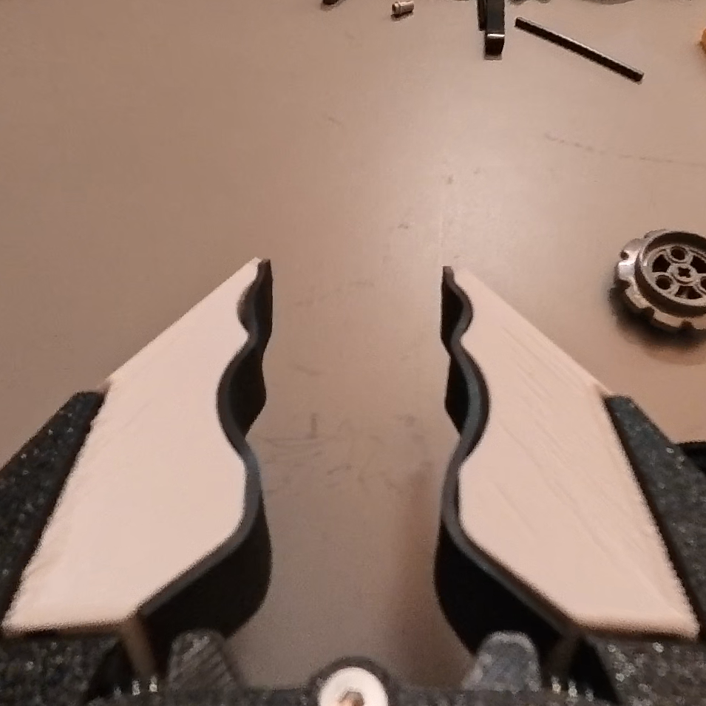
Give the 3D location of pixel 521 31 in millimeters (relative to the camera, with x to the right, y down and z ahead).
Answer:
(80, -152, 271)

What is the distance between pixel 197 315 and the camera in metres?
0.11

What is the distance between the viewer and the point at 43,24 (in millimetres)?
293

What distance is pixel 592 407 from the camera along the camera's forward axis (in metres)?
0.09

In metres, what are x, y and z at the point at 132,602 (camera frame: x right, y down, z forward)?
(-0.023, 0.026, 0.066)

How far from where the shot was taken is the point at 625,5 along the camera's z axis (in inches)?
10.83

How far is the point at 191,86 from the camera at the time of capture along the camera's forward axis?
264mm

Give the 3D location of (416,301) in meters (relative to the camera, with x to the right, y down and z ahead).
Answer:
(0.023, -0.019, 0.205)

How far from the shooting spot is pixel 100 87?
0.27 metres

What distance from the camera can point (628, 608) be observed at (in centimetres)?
6.5

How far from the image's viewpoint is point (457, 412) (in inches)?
4.56

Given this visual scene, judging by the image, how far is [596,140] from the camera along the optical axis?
23.5 centimetres

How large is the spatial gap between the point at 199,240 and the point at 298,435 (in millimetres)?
87
